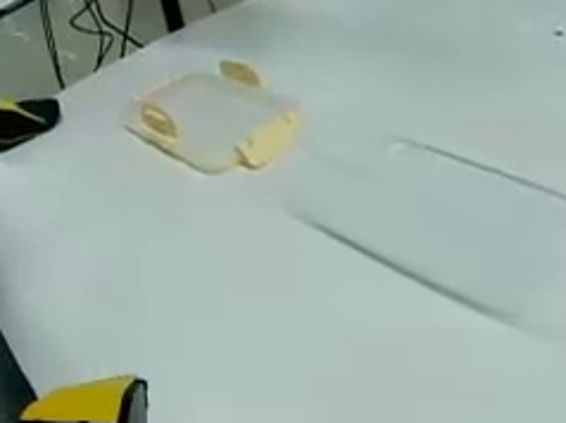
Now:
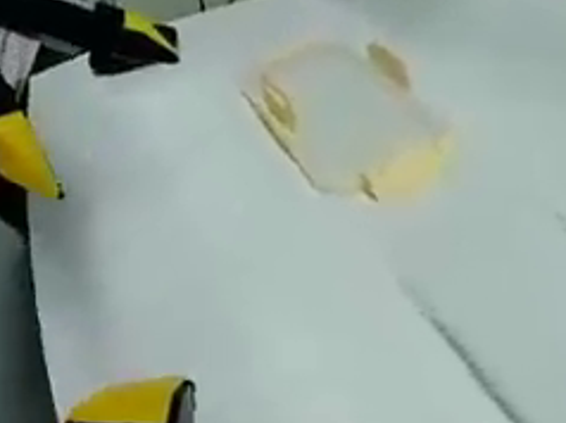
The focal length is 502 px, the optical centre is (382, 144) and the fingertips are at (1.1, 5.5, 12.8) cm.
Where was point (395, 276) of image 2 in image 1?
[284, 210]
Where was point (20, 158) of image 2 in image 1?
out of view
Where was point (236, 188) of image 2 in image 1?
[139, 191]
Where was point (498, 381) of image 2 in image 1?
[398, 258]
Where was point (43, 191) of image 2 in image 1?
out of view
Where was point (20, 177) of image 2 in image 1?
out of view
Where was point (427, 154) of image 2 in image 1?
[281, 125]
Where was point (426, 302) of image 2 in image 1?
[315, 220]
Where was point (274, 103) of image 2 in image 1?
[156, 120]
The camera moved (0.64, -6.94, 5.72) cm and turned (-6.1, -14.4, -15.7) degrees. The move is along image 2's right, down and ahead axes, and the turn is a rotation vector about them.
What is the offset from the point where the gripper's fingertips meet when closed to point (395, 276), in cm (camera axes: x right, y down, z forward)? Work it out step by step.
In image 1: (284, 210)
Lens distortion: small
With the camera's turn undone = (284, 210) rotated by (6.1, 14.4, 15.7) degrees = (404, 145)
Disparity in y = 145 - 276 = -131 px
Pixels from centre = 145 - 144 = 1 px
Depth = (focal length * move down - pixels from centre * move ahead) / disparity = (502 * (-6.94) - 1 * 5.72) / (-131) = (-3483.88 - 5.72) / (-131) = -3489.6 / (-131) = 26.6 cm
Right of the camera: about 0.7 cm
Down from the camera: about 7.2 cm
Offset = (right, down, depth) - fingertips = (0.7, 7.2, 26.6) - (1.1, 5.5, 12.8) = (-0.4, 1.7, 13.8) cm
Between the fingers? no
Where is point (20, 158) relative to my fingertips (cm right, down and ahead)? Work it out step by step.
In image 1: out of view, so can't triangulate
Estimated depth: about 19.1 cm
Right of the camera: about -17.0 cm
Down from the camera: about 0.6 cm
Offset = (right, down, depth) - fingertips = (-17.0, 0.6, 19.1) - (1.1, 5.5, 12.8) = (-18.1, -4.9, 6.3) cm
Between the fingers? no
